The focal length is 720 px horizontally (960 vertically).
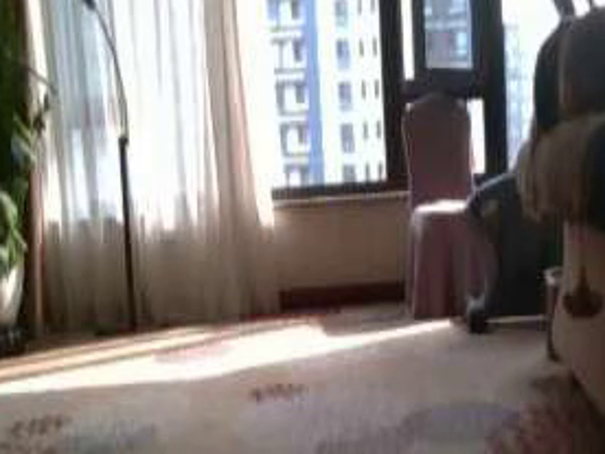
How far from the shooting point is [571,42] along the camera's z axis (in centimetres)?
205.2

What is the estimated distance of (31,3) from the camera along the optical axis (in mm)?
4267

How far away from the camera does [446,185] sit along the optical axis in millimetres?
3952

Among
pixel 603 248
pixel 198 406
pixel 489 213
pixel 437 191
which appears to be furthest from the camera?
pixel 437 191

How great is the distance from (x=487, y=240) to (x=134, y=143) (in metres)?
2.057

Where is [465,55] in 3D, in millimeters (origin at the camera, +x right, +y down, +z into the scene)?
(958, -751, 4123)

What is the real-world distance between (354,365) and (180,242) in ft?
5.388

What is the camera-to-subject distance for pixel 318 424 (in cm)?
222.4

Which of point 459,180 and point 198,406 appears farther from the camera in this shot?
point 459,180

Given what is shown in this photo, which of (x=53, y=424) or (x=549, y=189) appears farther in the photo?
(x=53, y=424)

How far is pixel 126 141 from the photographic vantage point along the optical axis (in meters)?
4.134

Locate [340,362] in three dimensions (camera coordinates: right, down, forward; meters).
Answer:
(0.162, 0.415, 2.907)

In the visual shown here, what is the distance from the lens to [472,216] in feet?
10.565

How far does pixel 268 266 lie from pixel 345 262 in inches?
16.87

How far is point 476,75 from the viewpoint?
13.489 ft

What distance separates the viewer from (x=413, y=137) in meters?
3.990

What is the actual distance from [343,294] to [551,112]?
206.7cm

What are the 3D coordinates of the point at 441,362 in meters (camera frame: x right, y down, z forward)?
(0.543, 0.396, 2.716)

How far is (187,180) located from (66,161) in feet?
2.234

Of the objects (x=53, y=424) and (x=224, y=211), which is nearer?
(x=53, y=424)

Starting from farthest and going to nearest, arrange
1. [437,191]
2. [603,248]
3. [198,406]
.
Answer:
[437,191] → [198,406] → [603,248]

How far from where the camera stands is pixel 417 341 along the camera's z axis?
3.086 metres

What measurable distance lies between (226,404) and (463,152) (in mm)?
1993
